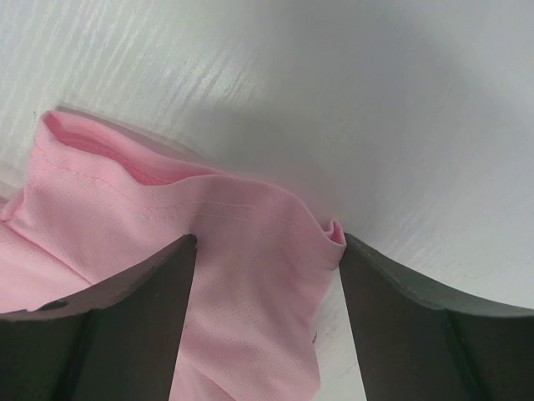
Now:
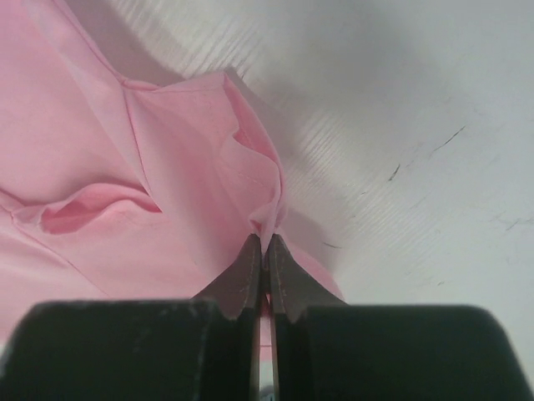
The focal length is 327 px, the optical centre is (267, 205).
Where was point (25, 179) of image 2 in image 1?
out of view
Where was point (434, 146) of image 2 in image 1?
hidden
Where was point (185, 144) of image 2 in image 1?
hidden
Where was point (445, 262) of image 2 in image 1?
out of view
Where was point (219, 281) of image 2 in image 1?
on the gripper
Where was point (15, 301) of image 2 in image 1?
out of view
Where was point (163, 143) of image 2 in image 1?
hidden
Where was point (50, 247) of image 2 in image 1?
out of view
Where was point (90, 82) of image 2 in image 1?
out of view
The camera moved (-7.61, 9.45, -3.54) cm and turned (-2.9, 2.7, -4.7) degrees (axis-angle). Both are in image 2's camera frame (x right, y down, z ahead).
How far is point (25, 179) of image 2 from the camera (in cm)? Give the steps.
In image 1: out of view, so can't triangulate
Depth ≈ 21.7 cm
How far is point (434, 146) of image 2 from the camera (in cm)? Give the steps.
In image 1: hidden, so can't triangulate
Depth ≈ 20.8 cm
